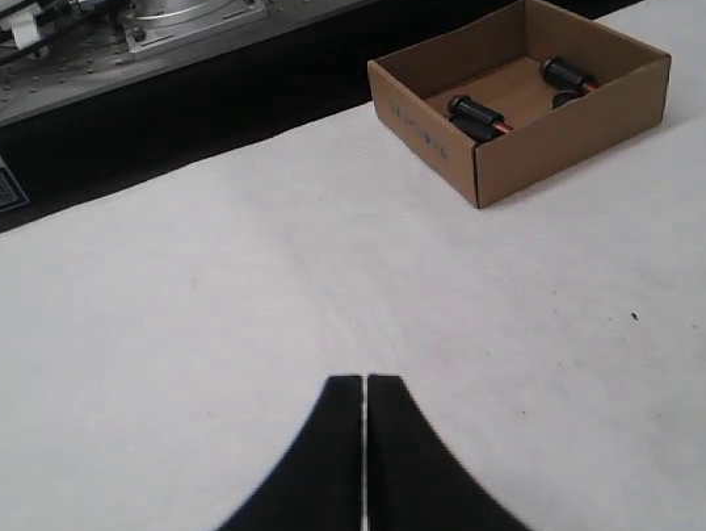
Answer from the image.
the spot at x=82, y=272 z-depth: 44.8 cm.
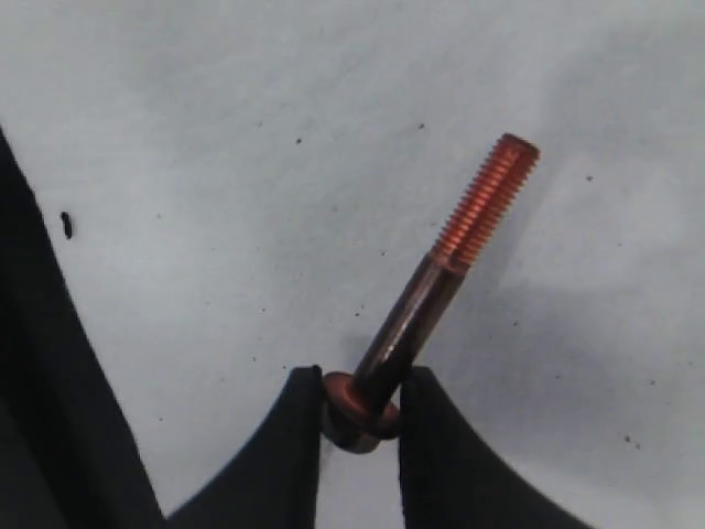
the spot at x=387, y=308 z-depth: 16.6 cm.
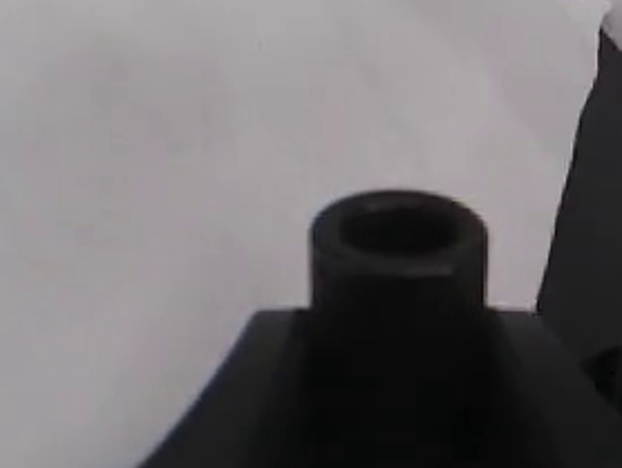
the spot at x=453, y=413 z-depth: 10.6 cm.
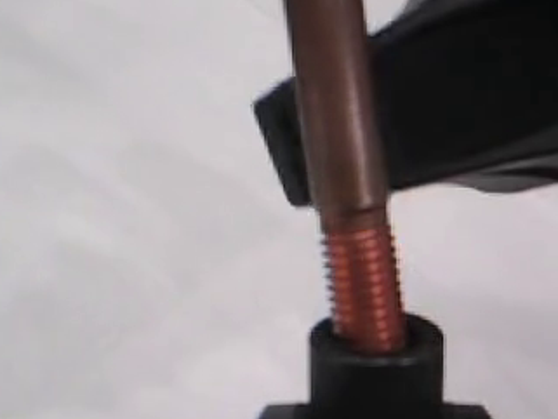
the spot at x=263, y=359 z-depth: 39.6 cm.
